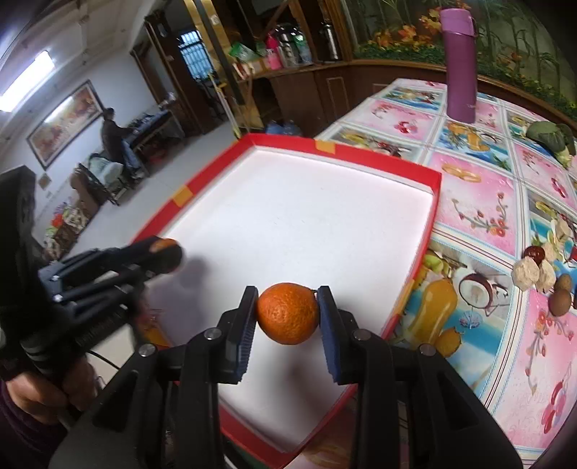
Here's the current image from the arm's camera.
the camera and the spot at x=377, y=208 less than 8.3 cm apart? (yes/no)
no
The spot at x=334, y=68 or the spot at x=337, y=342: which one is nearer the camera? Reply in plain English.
I'd say the spot at x=337, y=342.
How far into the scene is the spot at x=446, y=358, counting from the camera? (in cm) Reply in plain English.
About 10.1 cm from the camera.
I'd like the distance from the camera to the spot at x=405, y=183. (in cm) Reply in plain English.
It's about 20.1 cm away.
